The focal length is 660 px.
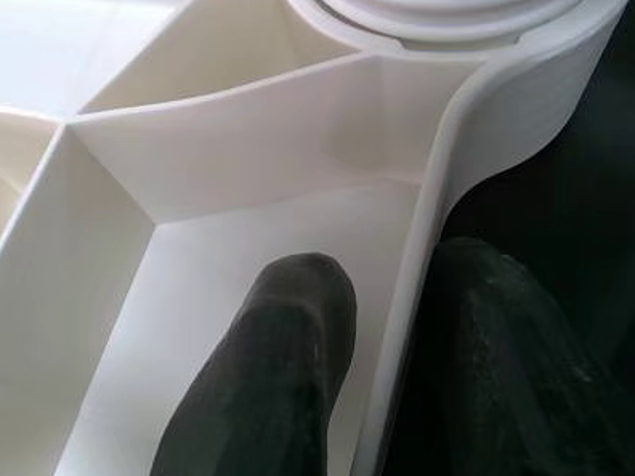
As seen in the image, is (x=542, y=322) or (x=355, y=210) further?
(x=355, y=210)

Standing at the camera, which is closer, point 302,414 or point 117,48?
point 302,414

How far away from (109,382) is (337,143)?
0.210 ft

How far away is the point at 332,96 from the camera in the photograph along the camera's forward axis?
0.101m

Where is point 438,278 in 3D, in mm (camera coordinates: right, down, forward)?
(15, 5, 82)

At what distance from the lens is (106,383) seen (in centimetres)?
12.7

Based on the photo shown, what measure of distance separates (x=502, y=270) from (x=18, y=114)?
3.44 inches

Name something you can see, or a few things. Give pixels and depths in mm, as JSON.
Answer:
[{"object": "tabletop", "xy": [47, 135], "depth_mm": 119}, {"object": "round corner socket", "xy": [562, 71], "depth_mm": 94}]

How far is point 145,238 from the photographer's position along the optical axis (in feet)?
0.453

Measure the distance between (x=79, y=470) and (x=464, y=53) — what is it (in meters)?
0.099

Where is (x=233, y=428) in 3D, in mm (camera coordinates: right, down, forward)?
(-8, 18, 61)

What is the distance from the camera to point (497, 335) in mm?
70

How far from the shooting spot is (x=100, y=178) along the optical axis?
0.402 feet

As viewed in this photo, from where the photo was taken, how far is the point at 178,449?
0.063m

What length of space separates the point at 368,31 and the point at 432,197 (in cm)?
2.9

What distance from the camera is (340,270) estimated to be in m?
0.089

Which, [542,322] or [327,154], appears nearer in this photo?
[542,322]

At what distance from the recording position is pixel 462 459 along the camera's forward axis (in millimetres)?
73
